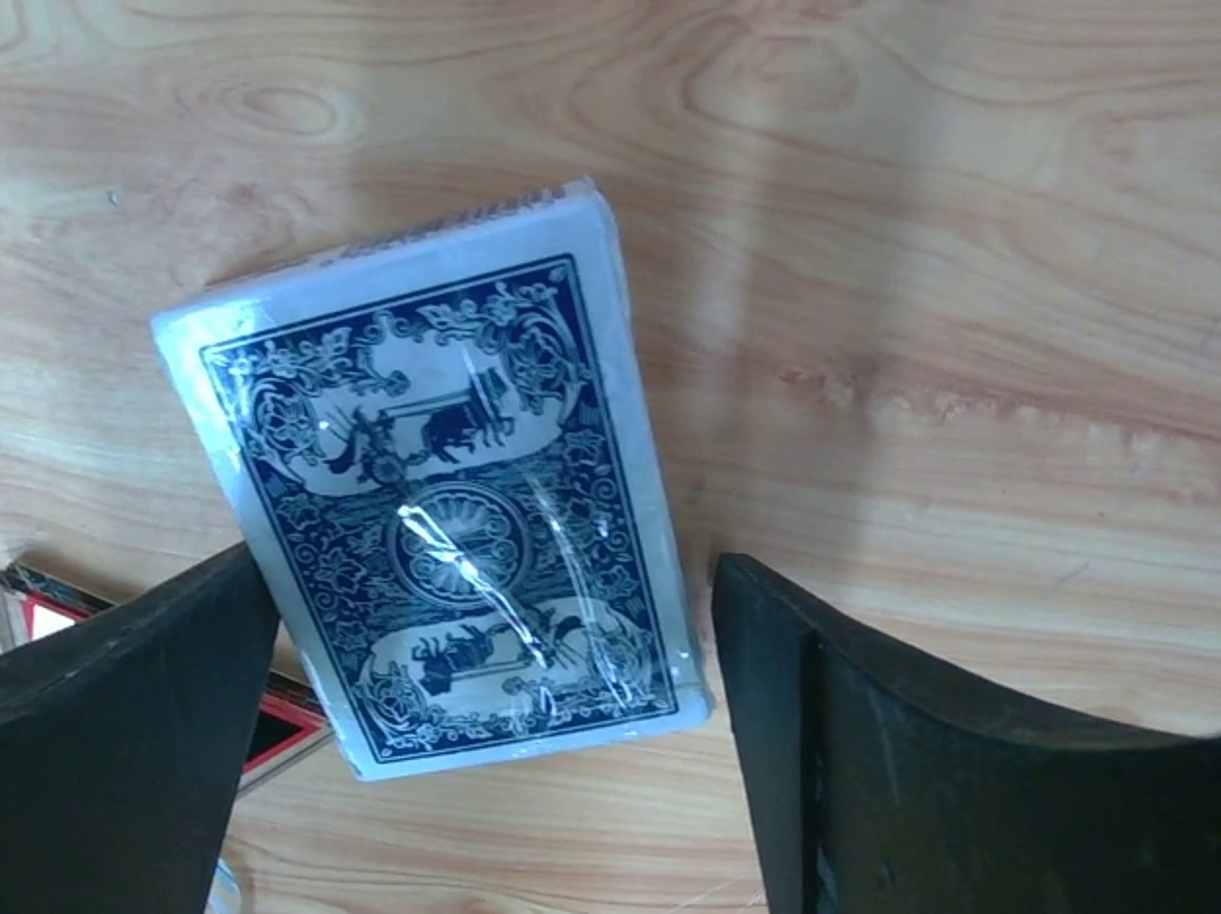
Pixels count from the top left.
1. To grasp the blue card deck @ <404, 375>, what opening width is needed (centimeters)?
Roughly 6.4 cm
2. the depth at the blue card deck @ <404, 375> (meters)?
Roughly 0.119 m
